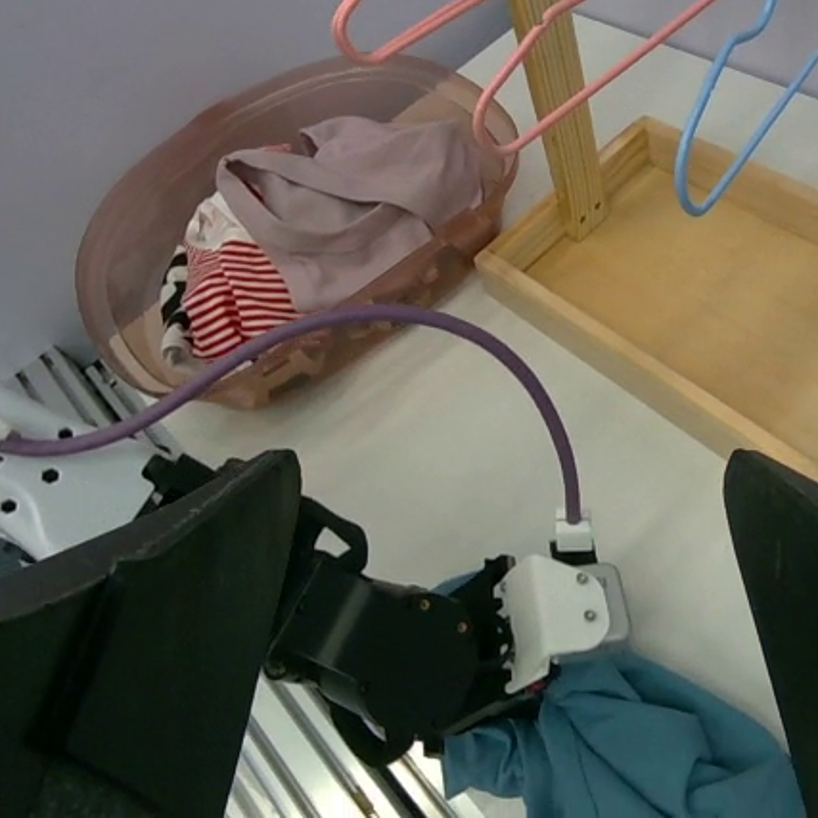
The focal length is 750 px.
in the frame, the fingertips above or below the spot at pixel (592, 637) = above
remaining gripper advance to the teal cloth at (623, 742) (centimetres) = 3.3
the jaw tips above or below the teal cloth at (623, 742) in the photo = above
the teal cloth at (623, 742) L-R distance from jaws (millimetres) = 64 to the right
